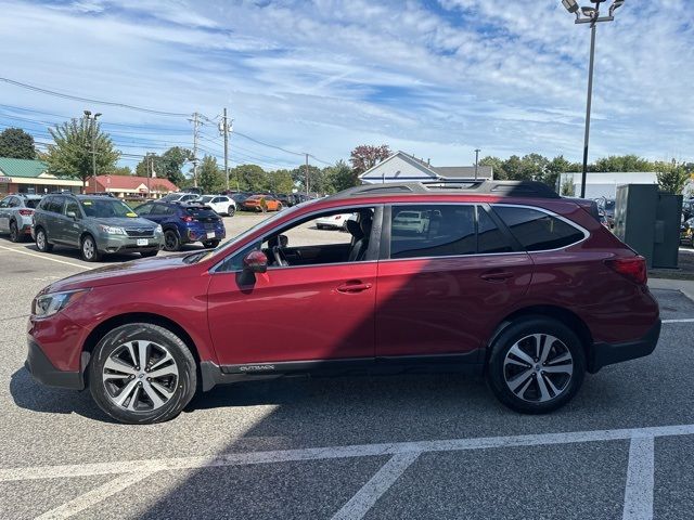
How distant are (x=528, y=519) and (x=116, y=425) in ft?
9.57

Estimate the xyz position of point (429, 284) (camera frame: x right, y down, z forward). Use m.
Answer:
(0.62, 0.18, 3.87)

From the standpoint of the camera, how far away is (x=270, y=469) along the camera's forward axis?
3.24 meters

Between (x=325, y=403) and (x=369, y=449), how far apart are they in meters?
0.83

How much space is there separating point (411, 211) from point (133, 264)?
2415 mm

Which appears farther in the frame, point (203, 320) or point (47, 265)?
point (47, 265)

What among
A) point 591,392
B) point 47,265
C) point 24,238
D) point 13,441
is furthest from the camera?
point 24,238

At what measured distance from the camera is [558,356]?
398 centimetres

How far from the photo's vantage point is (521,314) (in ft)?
13.2

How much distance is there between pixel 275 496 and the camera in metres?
2.94

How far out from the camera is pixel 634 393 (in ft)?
14.6

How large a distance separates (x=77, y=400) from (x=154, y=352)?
107 cm

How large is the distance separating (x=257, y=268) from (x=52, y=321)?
1.58 metres

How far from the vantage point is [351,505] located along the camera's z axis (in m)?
2.84

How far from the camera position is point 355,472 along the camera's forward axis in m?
3.18

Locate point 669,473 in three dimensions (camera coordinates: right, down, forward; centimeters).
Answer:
(197, 131, 315)

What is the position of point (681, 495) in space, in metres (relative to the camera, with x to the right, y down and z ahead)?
(1.89, 1.33, 2.91)

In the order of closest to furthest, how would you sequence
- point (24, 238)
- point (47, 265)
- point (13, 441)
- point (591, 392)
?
point (13, 441) < point (591, 392) < point (47, 265) < point (24, 238)

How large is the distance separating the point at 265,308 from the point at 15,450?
6.22ft

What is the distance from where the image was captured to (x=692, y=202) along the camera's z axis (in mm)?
24203

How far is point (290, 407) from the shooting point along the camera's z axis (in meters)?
4.15

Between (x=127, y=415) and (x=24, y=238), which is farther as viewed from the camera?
(x=24, y=238)

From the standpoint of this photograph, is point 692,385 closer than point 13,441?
No
